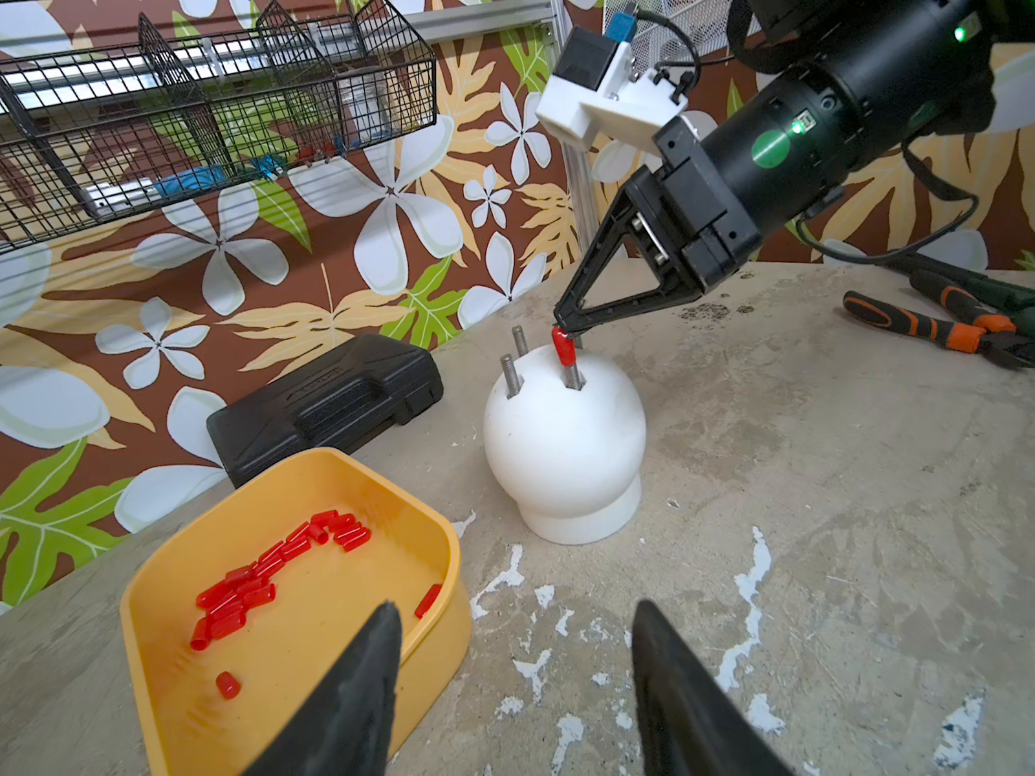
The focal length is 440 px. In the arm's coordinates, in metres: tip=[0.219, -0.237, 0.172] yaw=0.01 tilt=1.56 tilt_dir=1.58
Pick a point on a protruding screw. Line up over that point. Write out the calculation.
Protruding screw: pixel (573, 376)
Spot straight below the gripper: below the image
Offset right in the image ≈ 0.024 m
Offset up in the image ≈ 0.184 m
Image right, in the arm's axes = (cos(yaw), sin(yaw)) = (cos(0.01), sin(0.01)) = (1.000, 0.010)
Image up, in the arm's axes = (-sin(yaw), cos(yaw)) = (-0.010, 1.000)
Move = offset right × image right + offset up × image up = 0.024 × (1.000, 0.010) + 0.184 × (-0.010, 1.000) = (0.022, 0.184) m
Goal = tip + move = (0.219, -0.237) + (0.022, 0.184) = (0.241, -0.053) m
Distance to move = √(0.022² + 0.184²) = 0.185 m
Already lined up (within 0.02 m)? 0.185 ≥ 0.02, so no
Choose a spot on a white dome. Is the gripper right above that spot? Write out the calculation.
White dome: pixel (565, 436)
Spot straight below the gripper: below the image
Offset right in the image ≈ 0.012 m
Offset up in the image ≈ 0.164 m
Image right, in the arm's axes = (cos(yaw), sin(yaw)) = (cos(0.01), sin(0.01)) = (1.000, 0.010)
Image up, in the arm's axes = (-sin(yaw), cos(yaw)) = (-0.010, 1.000)
Move = offset right × image right + offset up × image up = 0.012 × (1.000, 0.010) + 0.164 × (-0.010, 1.000) = (0.010, 0.164) m
Goal = tip + move = (0.219, -0.237) + (0.010, 0.164) = (0.229, -0.073) m
Distance to move = √(0.010² + 0.164²) = 0.164 m
Lined up (within 0.02 m)? 0.164 ≥ 0.02, so no
